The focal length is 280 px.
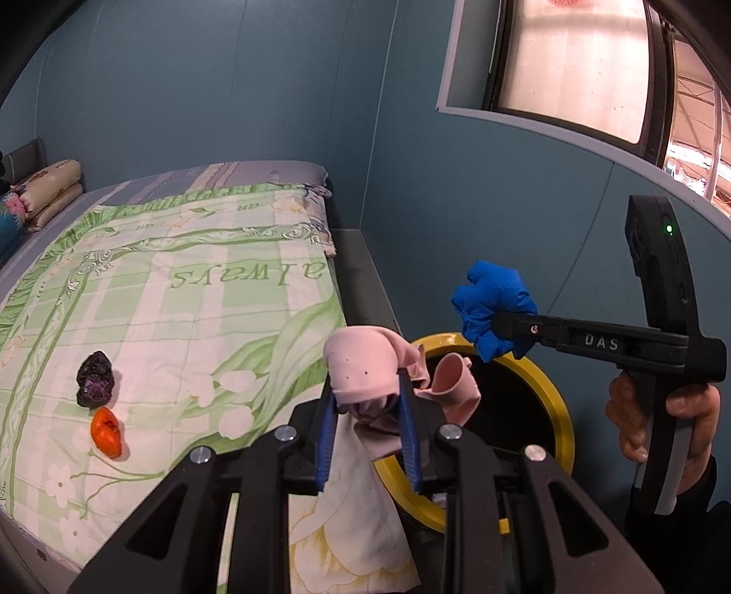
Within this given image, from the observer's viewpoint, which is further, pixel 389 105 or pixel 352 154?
pixel 352 154

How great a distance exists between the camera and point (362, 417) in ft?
0.360

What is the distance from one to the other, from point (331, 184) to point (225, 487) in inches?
70.29

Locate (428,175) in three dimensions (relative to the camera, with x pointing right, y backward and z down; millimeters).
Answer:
(215, -863, -463)

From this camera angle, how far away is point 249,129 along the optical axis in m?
1.280

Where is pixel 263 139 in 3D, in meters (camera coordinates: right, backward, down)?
(-0.595, -1.341, -1.005)

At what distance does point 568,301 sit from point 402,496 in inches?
15.62

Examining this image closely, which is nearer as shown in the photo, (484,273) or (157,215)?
(484,273)

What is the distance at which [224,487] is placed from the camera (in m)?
0.063

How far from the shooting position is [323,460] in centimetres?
7.3

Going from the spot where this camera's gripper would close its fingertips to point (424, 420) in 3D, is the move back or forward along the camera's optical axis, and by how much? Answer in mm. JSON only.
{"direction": "back", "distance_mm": 44}

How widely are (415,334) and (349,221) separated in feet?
3.588

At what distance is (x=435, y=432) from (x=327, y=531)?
24.5 cm

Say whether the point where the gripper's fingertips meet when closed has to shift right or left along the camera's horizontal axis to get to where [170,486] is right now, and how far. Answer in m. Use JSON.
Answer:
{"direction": "left", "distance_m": 0.052}

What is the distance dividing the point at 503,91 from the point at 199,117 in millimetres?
1566

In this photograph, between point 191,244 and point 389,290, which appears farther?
point 389,290

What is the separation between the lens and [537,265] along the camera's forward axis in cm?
45.2

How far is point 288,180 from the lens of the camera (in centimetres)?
109.5

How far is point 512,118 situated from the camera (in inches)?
17.22

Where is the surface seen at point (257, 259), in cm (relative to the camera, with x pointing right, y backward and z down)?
(-23.5, -57.2, -11.3)

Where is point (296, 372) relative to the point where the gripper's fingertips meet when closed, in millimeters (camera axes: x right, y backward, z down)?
(-97, -248, 50)

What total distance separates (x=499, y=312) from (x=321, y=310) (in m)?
0.351

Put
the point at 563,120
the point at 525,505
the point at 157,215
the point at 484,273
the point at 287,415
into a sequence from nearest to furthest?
1. the point at 525,505
2. the point at 484,273
3. the point at 287,415
4. the point at 563,120
5. the point at 157,215

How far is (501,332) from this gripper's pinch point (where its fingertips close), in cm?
11.6

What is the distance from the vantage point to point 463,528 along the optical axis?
44 mm

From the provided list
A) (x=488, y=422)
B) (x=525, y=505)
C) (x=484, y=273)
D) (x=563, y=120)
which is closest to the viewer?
(x=525, y=505)

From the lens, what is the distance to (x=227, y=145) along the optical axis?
1.307 metres
